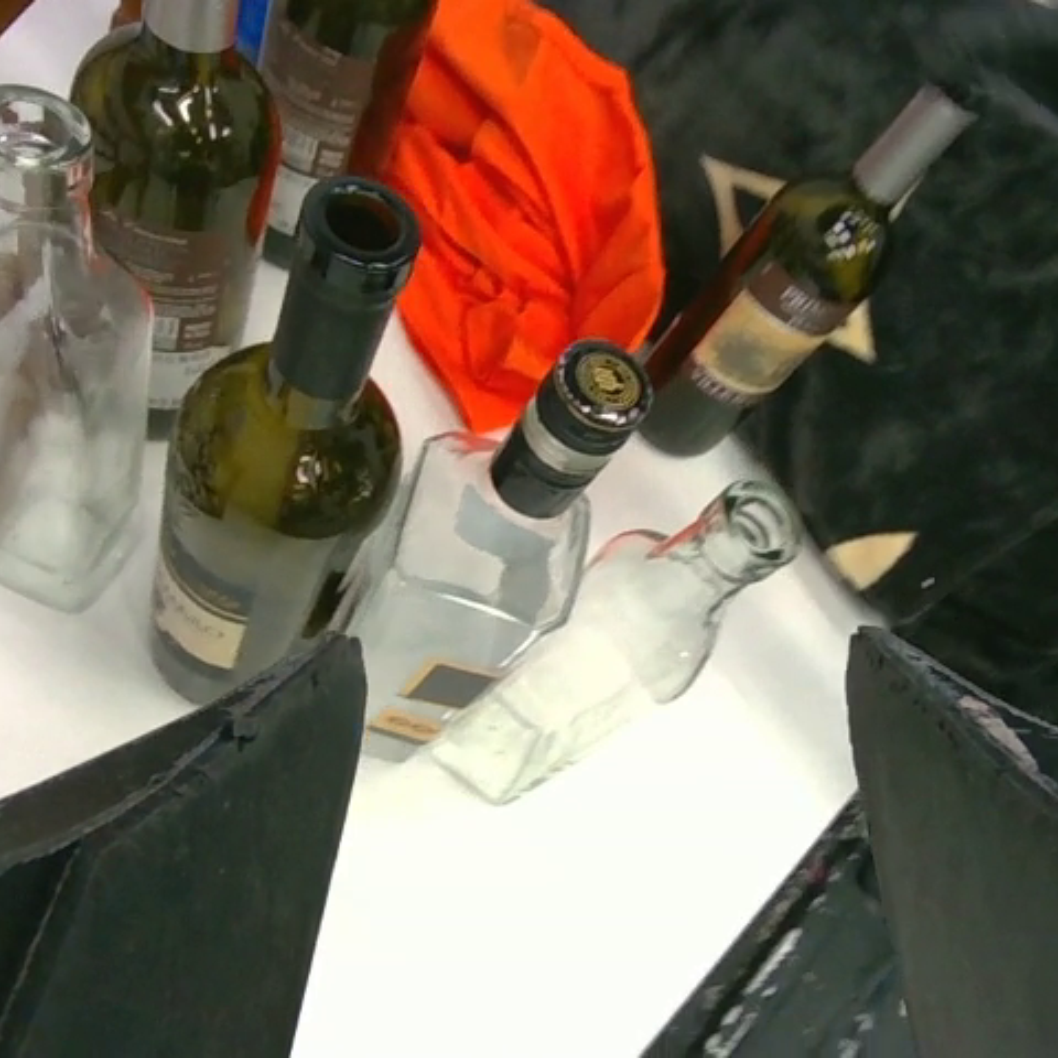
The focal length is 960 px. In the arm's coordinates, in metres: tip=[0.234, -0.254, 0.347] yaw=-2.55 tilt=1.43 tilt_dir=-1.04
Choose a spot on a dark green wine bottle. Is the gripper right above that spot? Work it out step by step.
Dark green wine bottle: pixel (175, 104)
Spot straight below the gripper: (307, 940)
Gap right in the picture ≈ -0.110 m
Gap up in the picture ≈ 0.238 m
Picture right, in the arm's axes = (cos(yaw), sin(yaw)) = (cos(-2.55), sin(-2.55)) = (-0.830, -0.558)
Picture up, in the arm's axes = (-sin(yaw), cos(yaw)) = (0.558, -0.830)
Move = gap right * picture right + gap up * picture up = -0.110 * (-0.830, -0.558) + 0.238 * (0.558, -0.830) = (0.224, -0.136) m
Goal = tip + move = (0.234, -0.254) + (0.224, -0.136) = (0.458, -0.390) m
Distance to move = sqrt(0.224^2 + (-0.136)^2) = 0.262 m
Lined up (within 0.02 m)? 0.262 >= 0.02, so no
